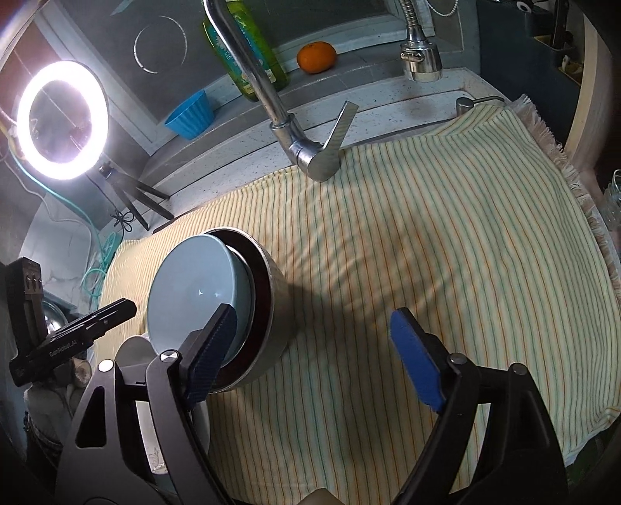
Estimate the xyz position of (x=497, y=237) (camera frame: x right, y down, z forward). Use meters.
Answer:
(0.174, -0.008, 0.175)

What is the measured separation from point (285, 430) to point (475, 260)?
232 millimetres

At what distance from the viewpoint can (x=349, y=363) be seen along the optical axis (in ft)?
0.609

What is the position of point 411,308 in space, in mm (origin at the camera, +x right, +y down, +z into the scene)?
(85, 53, 188)

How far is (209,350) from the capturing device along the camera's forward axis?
83 millimetres

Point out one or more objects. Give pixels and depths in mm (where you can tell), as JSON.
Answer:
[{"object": "tripod", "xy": [62, 120]}, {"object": "blue bowl", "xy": [193, 287], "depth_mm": 168}, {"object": "white plate", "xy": [131, 349], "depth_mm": 229}, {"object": "bare cloth", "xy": [446, 253], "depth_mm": 194}]

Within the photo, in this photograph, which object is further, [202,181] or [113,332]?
[202,181]

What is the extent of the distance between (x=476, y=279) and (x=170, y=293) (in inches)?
10.27

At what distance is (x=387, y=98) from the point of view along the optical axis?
1.195 feet

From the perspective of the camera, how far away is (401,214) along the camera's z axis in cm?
23.0

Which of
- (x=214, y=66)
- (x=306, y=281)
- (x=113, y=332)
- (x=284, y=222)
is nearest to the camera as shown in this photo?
(x=306, y=281)

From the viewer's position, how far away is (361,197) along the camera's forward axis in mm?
257

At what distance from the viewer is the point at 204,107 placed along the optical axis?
39.6 cm

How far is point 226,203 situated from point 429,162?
29.4 centimetres

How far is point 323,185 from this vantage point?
28.7 centimetres

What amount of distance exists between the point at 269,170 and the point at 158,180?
12.55 inches

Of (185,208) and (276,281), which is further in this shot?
(185,208)

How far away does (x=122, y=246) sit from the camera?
0.476 m
